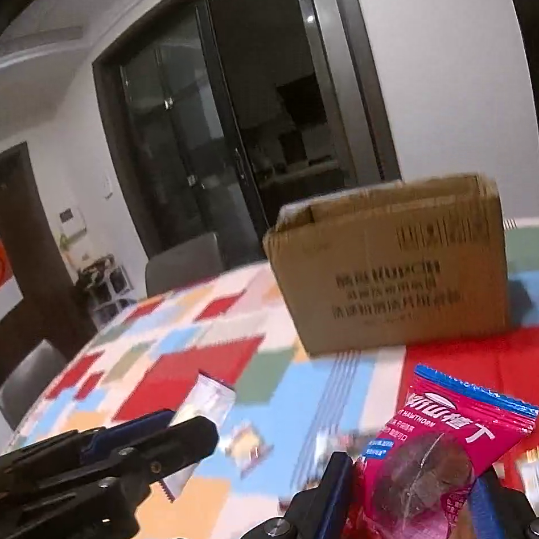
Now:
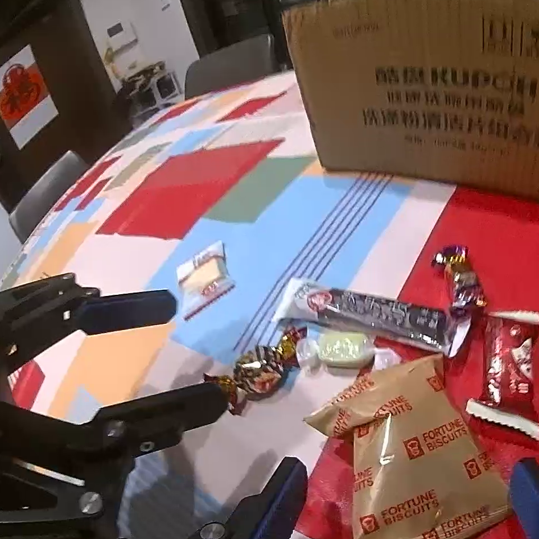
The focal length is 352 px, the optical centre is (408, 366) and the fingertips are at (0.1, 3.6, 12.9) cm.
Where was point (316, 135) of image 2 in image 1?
[300, 330]
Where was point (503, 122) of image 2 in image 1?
[425, 294]
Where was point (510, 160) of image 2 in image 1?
[436, 318]
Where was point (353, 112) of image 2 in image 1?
[325, 311]
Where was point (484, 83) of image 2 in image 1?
[406, 272]
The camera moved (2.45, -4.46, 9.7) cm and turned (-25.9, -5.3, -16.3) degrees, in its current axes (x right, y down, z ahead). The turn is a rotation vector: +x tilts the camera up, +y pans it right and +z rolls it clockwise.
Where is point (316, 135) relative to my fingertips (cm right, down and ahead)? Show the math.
In image 1: (300, 330)
Lens distortion: too large to triangulate
Depth ~ 23.0 cm
Right of the camera ~ -7.4 cm
Down from the camera ~ -18.5 cm
Offset = (right, down, depth) - fingertips = (-7.4, -18.5, 23.0) - (0.1, 3.6, 12.9) = (-7.5, -22.1, 10.1) cm
Between the fingers? no
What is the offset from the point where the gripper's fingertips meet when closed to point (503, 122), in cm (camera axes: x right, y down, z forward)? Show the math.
In image 1: (425, 294)
Lens distortion: too large to triangulate
Depth ~ 17.5 cm
Right of the camera ~ 5.9 cm
Down from the camera ~ -15.2 cm
Offset = (right, down, depth) - fingertips = (5.9, -15.2, 17.5) - (0.1, 3.6, 12.9) = (5.8, -18.8, 4.6) cm
Between the fingers? no
